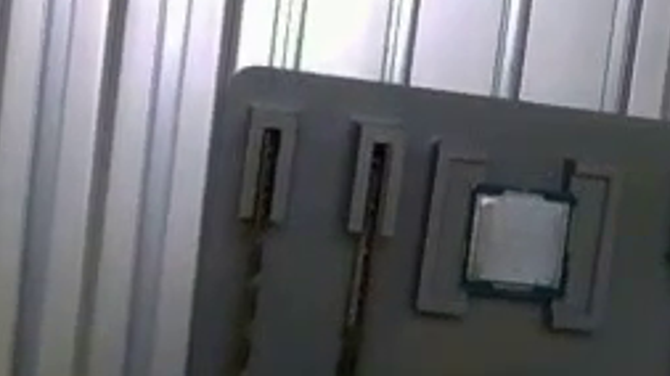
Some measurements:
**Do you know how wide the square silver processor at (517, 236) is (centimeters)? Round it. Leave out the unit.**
3

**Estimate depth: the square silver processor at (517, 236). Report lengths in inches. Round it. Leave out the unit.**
14

